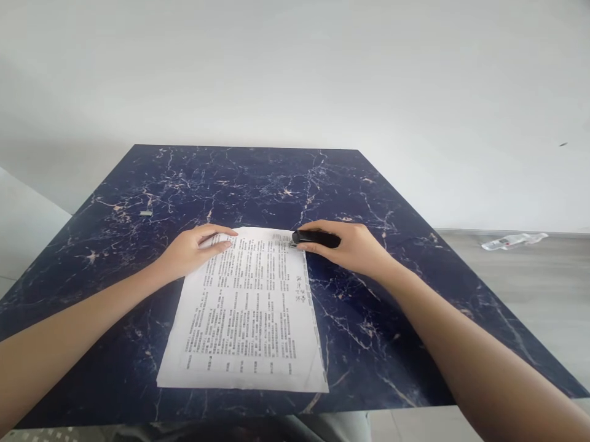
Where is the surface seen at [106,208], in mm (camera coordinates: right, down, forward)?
(-423, -37, 345)

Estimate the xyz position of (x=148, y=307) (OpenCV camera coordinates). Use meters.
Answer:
(-0.220, 0.177, 0.245)

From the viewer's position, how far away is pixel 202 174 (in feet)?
1.636

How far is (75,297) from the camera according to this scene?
8.94 inches

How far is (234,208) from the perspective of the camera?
42.9 centimetres

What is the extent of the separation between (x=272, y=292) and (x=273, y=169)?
0.452 metres

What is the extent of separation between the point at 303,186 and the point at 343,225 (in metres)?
0.275

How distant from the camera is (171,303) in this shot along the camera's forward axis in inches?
10.12

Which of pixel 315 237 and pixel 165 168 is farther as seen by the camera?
pixel 165 168

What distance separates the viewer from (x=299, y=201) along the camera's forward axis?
0.496 meters

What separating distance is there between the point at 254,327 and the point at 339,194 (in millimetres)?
450

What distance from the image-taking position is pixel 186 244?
26.8 centimetres

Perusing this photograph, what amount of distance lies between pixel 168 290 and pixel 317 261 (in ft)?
0.886

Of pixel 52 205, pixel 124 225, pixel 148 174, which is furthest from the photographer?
pixel 52 205

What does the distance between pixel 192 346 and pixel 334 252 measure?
0.867ft

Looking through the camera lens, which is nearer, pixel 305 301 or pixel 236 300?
pixel 236 300

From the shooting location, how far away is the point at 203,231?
289 mm

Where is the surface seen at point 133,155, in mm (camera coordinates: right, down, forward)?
(-502, -278, 498)

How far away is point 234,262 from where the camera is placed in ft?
1.060

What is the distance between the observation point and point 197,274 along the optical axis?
289 millimetres

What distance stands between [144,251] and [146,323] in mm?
157

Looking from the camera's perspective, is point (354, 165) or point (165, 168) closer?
point (165, 168)

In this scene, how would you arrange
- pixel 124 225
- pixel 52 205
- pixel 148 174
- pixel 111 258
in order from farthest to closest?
pixel 52 205 → pixel 148 174 → pixel 124 225 → pixel 111 258
